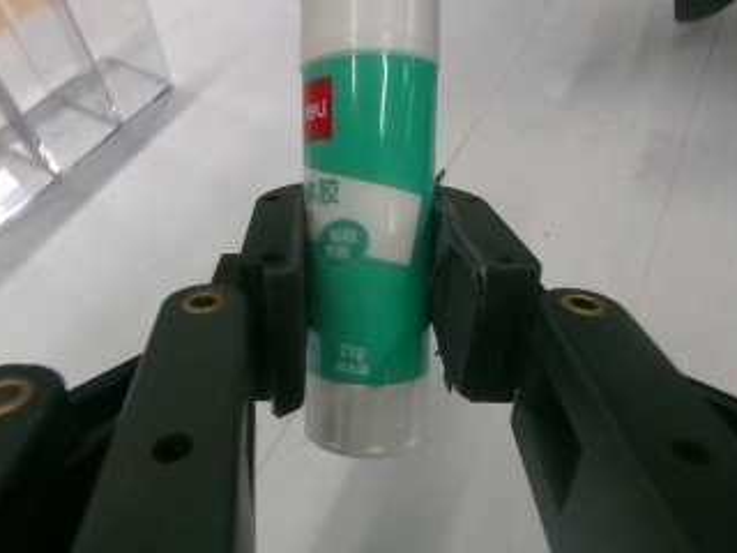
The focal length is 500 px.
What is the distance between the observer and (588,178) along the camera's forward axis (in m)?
0.234

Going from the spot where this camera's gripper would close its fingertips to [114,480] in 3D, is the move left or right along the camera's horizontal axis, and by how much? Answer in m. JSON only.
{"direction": "left", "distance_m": 0.022}

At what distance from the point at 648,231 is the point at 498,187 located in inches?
2.50

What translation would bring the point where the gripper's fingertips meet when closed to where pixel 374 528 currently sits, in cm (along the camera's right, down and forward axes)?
(0.5, 8.0, 4.2)

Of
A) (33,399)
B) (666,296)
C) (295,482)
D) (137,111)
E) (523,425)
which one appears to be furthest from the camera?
(137,111)

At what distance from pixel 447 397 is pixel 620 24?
0.872 ft

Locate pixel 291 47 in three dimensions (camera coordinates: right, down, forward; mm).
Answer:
(-46, -136, 293)

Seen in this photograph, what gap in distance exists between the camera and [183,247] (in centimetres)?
20.7

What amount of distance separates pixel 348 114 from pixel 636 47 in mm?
280

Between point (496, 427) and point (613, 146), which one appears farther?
point (613, 146)

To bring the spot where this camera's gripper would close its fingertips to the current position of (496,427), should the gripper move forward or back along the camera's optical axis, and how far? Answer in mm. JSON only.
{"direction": "forward", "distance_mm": 60}

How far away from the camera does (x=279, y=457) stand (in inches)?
6.32

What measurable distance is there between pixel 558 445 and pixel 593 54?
28.0cm

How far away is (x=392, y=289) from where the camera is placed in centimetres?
9.1

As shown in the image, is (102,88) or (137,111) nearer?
(102,88)

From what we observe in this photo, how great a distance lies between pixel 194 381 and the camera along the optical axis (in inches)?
2.40

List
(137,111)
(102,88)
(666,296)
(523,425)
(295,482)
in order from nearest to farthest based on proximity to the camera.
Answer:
(523,425) < (295,482) < (666,296) < (102,88) < (137,111)

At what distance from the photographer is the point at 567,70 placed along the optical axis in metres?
0.281

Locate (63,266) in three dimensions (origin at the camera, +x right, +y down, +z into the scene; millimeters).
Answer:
(-129, -4, 201)

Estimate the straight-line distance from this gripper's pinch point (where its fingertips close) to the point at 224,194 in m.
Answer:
0.137

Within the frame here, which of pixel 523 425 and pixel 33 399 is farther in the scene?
pixel 523 425

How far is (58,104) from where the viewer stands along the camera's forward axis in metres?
0.211

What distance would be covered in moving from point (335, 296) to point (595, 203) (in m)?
0.173

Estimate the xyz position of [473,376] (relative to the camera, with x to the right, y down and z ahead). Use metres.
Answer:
(0.018, 0.017, 0.087)

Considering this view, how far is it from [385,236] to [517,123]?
194 mm

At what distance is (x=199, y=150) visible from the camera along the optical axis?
9.51 inches

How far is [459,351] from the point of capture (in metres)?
0.088
